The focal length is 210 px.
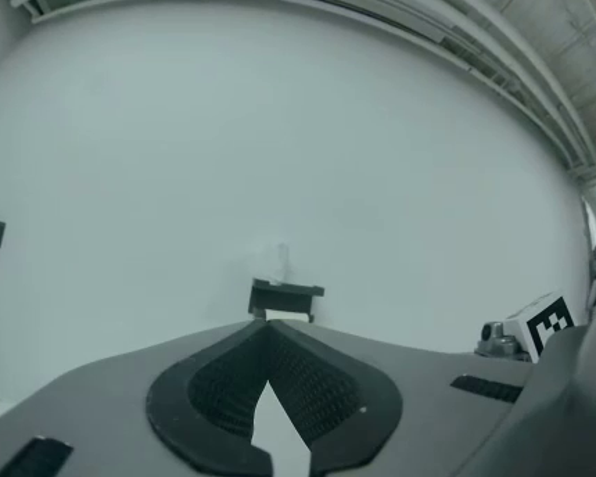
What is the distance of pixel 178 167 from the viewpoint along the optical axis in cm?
51.6

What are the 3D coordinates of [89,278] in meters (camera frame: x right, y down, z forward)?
(-0.562, 0.126, 0.403)

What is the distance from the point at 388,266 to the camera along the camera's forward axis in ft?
2.15

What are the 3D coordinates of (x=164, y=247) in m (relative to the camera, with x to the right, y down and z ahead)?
(-0.349, 0.030, 0.481)

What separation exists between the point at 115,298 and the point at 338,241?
64.6 cm

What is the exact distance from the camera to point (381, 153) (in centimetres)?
71.6

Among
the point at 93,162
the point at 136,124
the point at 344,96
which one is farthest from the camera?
the point at 344,96

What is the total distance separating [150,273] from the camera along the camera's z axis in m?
0.46

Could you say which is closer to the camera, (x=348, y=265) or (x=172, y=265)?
(x=172, y=265)

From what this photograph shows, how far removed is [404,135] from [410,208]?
313 mm

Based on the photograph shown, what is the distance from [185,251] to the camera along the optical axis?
0.50m

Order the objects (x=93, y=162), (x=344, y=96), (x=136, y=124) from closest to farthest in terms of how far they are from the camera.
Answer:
1. (x=93, y=162)
2. (x=136, y=124)
3. (x=344, y=96)

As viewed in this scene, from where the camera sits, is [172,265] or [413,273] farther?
[413,273]

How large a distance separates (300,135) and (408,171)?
0.43 meters

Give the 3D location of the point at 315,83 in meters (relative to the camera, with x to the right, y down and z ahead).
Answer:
(0.088, -0.594, 0.696)

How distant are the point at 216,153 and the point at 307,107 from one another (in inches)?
14.41

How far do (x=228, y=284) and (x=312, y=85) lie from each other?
0.77 meters

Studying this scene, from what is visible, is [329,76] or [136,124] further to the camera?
[329,76]

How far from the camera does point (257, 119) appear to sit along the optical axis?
0.60m

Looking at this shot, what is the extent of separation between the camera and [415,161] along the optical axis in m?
0.76

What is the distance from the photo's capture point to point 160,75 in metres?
0.53

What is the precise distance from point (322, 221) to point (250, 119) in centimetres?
39.8

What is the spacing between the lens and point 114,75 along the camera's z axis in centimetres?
47.5
